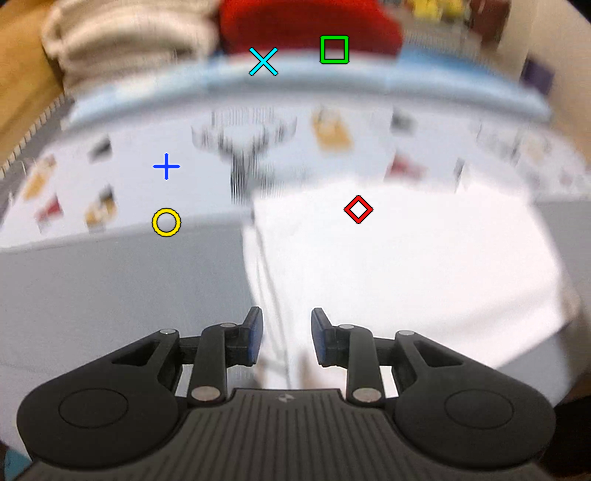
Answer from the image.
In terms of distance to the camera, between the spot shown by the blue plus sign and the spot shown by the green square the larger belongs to the spot shown by the green square.
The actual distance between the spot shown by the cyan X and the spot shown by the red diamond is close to 55.3 centimetres.
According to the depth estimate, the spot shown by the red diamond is 34.8 centimetres from the camera.
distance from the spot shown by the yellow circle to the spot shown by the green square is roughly 73.6 centimetres
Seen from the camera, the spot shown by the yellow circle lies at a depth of 33.4 centimetres.
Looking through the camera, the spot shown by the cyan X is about 62.7 centimetres away.
